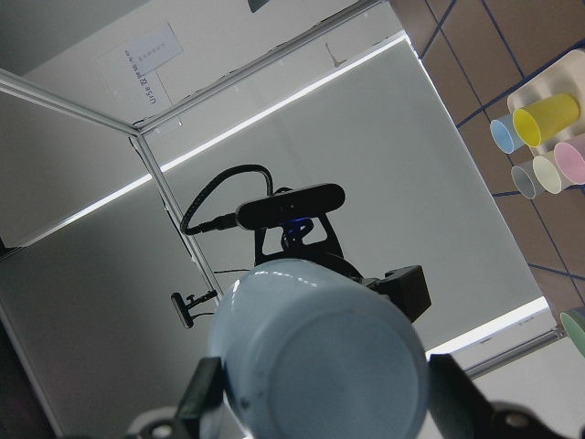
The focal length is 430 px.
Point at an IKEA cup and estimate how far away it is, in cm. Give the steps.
Location: (541, 119)
Edge pixels: (537, 102), (556, 133)
Span in the image = sqrt((556 - 537)^2 + (133 - 102)^2) = 36 px
True span ≈ 6.4 cm
Distance from the camera = focal length * true span / span in the image = 430 * 6.4 / 36 = 76.4 cm
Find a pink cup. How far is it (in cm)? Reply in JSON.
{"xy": [569, 151], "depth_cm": 67.4}
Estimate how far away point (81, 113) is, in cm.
106.8
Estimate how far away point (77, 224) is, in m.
2.699
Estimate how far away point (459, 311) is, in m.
2.455
